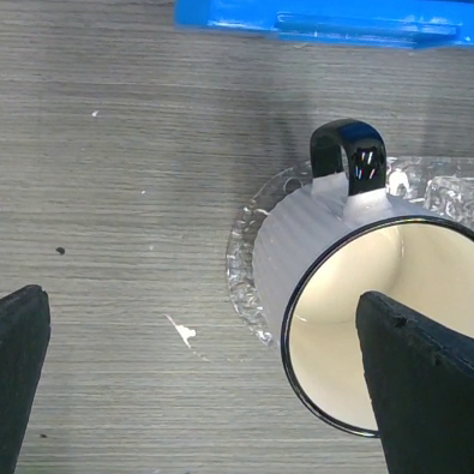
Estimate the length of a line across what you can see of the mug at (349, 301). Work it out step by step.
Physical span ≈ 7.6 cm
Endpoints: (284, 367), (436, 215)
Span in pixels = √((436 − 284)² + (367 − 215)²) = 215 px
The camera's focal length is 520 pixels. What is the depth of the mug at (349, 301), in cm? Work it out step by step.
Depth = focal length × physical span ÷ span in pixels = 520 × 7.6 ÷ 215 = 18.4 cm
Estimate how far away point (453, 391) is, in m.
0.091
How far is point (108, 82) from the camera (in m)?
0.254
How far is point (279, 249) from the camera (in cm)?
22.1
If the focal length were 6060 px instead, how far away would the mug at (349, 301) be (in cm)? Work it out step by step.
Depth = focal length × physical span ÷ span in pixels = 6060 × 7.6 ÷ 215 = 214.2 cm
